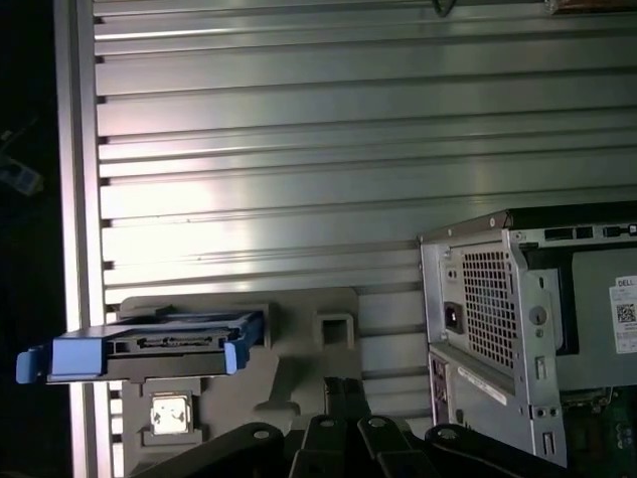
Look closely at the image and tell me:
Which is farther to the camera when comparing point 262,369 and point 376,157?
point 376,157

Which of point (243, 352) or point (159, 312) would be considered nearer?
point (243, 352)

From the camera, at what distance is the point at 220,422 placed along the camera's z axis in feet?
1.16

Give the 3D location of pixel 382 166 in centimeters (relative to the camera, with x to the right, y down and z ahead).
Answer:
(6.2, -7.0, 38.4)

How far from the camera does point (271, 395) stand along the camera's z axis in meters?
0.36

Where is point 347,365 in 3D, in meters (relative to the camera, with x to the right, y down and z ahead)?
(0.027, 0.117, 0.364)

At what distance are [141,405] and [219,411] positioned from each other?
70 millimetres

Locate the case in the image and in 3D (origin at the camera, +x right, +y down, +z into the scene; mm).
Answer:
(498, 301), at (118, 41, 260)

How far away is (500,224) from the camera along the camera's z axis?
0.713 feet

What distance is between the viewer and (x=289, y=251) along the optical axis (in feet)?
1.23

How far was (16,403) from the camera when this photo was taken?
1145 millimetres

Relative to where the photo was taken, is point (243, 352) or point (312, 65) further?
point (312, 65)

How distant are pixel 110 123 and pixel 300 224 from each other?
20.6cm

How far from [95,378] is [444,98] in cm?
37.1

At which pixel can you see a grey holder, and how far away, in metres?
[307, 361], 0.362 metres

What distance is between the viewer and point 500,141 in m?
0.39

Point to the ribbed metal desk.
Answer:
(297, 149)

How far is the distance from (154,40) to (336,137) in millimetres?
200

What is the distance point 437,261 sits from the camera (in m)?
0.36

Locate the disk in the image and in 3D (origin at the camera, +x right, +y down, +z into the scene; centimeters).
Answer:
[146, 345], at (-9.4, 5.8, 21.5)

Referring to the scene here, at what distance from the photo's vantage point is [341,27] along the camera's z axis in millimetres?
392
